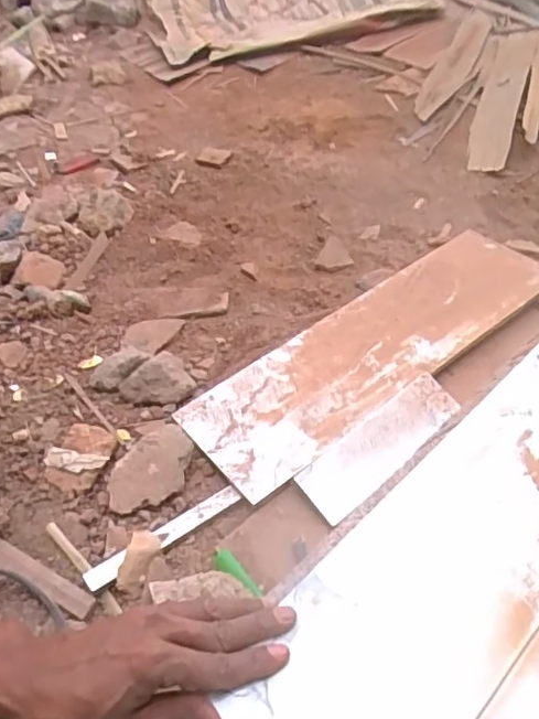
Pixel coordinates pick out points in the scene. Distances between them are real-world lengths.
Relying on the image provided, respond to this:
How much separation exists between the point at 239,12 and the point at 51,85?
0.44m

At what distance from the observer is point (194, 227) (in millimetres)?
902

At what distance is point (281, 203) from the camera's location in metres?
0.93

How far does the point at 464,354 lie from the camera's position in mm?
716

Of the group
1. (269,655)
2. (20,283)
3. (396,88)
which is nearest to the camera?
(269,655)

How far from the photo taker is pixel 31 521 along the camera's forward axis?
571 millimetres

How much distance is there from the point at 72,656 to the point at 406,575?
0.758 feet

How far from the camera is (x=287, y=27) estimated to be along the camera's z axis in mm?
1262

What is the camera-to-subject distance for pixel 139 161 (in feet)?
3.33

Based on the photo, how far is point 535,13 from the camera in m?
1.39

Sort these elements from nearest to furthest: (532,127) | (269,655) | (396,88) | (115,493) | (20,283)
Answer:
1. (269,655)
2. (115,493)
3. (20,283)
4. (532,127)
5. (396,88)

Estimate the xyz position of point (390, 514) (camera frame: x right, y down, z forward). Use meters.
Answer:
(0.094, 0.119, 0.484)

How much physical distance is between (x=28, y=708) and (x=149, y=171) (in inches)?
32.35

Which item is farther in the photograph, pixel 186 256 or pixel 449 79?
pixel 449 79

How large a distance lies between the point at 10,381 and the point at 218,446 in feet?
0.83

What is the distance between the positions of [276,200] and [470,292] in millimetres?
335

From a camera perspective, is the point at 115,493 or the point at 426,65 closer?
the point at 115,493

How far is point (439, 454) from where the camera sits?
51.9 cm

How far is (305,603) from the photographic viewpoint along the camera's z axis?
436mm

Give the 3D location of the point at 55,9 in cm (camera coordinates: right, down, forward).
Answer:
(-48.6, -79.5, 136.8)

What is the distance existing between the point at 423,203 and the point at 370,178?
9.9 centimetres

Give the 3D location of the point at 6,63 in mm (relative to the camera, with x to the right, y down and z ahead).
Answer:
(-528, -593, 1211)

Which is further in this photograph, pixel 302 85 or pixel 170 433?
pixel 302 85
